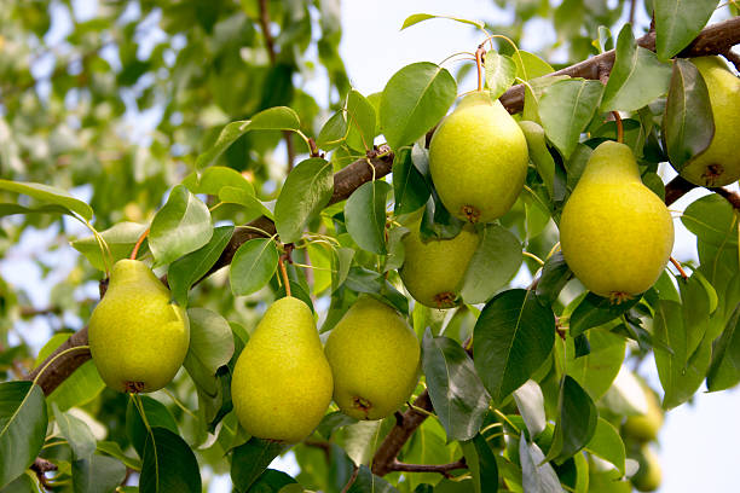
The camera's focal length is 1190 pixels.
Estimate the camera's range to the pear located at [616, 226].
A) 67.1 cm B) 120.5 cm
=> A) 67.1 cm
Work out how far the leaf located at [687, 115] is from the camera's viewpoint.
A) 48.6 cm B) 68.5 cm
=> B) 68.5 cm
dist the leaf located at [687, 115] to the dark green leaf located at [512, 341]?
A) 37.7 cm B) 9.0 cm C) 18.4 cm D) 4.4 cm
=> C) 18.4 cm
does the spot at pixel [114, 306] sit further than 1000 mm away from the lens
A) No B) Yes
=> A) No
